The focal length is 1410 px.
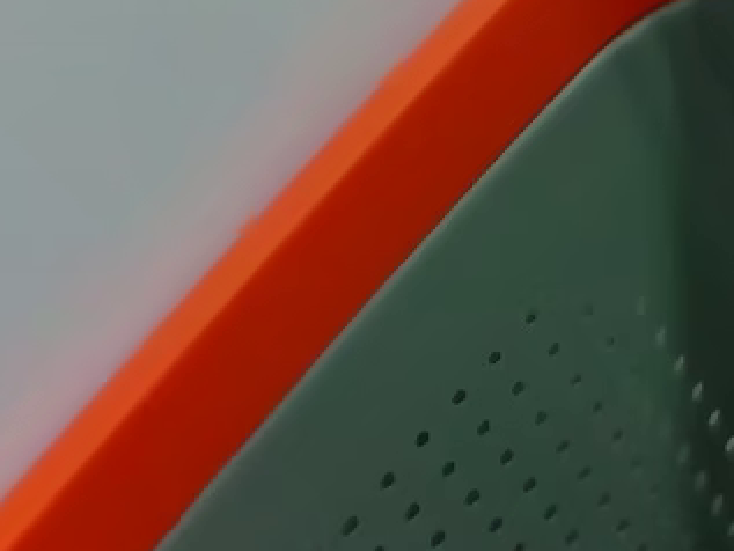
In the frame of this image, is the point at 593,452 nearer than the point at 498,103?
No

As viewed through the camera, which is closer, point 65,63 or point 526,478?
point 65,63

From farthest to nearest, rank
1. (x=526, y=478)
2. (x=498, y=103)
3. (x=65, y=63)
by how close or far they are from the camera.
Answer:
(x=526, y=478) → (x=498, y=103) → (x=65, y=63)

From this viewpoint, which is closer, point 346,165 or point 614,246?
point 346,165

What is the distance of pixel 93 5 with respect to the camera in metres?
0.205

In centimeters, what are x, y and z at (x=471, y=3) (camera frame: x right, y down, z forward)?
(1.8, -4.6, 23.5)

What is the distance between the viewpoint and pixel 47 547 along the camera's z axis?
0.212 m

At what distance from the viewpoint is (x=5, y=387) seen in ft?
0.696

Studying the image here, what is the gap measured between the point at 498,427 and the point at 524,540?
2.8cm

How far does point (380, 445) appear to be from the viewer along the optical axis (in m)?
0.245

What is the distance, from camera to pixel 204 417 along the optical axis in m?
0.222

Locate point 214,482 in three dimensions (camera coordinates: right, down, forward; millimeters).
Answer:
(-24, 33, 226)

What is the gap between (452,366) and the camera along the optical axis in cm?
24.9

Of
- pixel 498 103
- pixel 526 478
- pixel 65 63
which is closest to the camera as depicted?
pixel 65 63

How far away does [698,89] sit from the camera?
253 mm

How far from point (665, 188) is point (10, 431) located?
0.126 m

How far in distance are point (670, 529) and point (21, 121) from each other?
17.0 cm

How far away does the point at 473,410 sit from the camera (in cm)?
25.6

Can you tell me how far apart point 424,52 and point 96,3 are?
56mm

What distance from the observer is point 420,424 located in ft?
0.817

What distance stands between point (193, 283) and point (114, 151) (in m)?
0.026

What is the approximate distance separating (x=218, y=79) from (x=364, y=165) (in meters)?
0.027

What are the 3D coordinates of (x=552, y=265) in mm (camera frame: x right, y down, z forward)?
(34, -2, 255)
